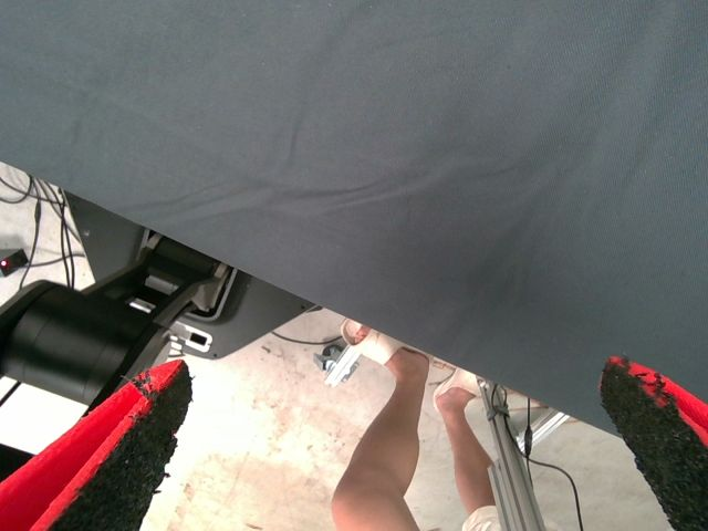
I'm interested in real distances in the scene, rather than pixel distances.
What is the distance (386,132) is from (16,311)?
1.622ft

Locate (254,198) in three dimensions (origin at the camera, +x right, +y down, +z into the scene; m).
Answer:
(-0.066, -0.038, 0.264)

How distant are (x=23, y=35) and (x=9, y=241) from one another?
1.266 meters

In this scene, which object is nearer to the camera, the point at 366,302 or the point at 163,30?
the point at 163,30

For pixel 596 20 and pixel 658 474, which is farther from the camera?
pixel 596 20

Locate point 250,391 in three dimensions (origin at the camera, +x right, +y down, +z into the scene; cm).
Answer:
(-36.2, 43.3, 139.1)

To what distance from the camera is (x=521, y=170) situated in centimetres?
24.5

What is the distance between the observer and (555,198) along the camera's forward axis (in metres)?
0.251

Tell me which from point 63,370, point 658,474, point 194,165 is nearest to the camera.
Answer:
point 658,474

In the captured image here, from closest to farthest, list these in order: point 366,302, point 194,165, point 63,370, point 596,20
point 596,20 < point 194,165 < point 366,302 < point 63,370

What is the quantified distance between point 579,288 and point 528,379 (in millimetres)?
83

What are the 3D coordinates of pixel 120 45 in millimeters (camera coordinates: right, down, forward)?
(-130, -115, 227)

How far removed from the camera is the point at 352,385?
1.414 meters

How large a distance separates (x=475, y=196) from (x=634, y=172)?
0.295 feet

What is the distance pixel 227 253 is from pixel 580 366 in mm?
263

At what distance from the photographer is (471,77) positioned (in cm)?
22.4

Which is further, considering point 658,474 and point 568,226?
point 568,226

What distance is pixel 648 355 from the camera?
0.297 metres

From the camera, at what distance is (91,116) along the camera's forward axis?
0.806 feet

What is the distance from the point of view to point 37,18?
0.224 m

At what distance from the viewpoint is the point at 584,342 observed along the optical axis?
0.975ft

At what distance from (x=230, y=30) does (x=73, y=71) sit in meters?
0.095

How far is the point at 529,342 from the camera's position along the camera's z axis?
0.301m
